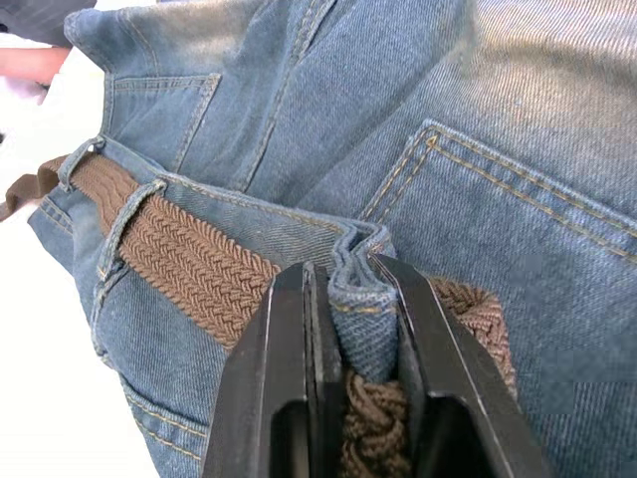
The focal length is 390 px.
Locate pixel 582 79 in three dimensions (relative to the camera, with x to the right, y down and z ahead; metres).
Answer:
(0.075, -0.044, 0.107)

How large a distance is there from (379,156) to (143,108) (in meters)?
0.209

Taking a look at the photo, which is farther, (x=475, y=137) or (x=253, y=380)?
(x=475, y=137)

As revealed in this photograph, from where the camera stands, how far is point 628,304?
3.26 inches

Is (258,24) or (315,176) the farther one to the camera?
(258,24)

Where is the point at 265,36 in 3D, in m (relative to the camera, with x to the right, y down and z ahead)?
(-0.024, -0.098, 0.192)

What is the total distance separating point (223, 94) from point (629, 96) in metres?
0.183

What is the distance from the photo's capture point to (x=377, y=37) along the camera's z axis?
14.7cm

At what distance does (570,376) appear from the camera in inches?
3.32

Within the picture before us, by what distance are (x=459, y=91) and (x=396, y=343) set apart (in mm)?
93

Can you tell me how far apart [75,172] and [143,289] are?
125mm

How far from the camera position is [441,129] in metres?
0.125

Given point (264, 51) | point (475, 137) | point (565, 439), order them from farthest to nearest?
point (264, 51) > point (475, 137) > point (565, 439)

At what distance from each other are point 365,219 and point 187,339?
2.66 inches

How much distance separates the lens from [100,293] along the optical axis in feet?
0.459

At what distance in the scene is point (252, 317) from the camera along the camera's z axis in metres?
0.070

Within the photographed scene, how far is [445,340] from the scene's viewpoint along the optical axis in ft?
0.205

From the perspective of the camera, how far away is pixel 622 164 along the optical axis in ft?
0.312

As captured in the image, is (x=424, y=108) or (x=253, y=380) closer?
(x=253, y=380)

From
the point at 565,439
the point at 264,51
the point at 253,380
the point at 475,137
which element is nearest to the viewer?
the point at 253,380

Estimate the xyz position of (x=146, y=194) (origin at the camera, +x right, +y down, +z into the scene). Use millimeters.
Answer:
(-64, -16, 149)

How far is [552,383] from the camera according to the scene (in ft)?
0.281

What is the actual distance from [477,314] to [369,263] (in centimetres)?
2.5
